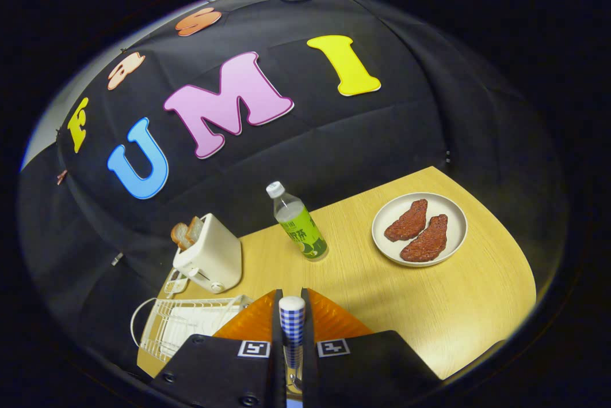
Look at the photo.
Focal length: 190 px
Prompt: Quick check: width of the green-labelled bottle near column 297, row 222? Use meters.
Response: About 0.055 meters

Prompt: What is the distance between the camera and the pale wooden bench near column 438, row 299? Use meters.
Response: About 0.196 meters

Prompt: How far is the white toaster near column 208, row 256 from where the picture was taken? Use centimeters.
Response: About 37.3 centimeters

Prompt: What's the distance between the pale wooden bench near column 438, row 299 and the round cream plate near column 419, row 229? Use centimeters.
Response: About 16.3 centimeters

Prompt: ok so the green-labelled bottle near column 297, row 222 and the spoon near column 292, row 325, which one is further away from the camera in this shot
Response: The green-labelled bottle

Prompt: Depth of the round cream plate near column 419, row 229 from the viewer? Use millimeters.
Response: About 305 millimeters

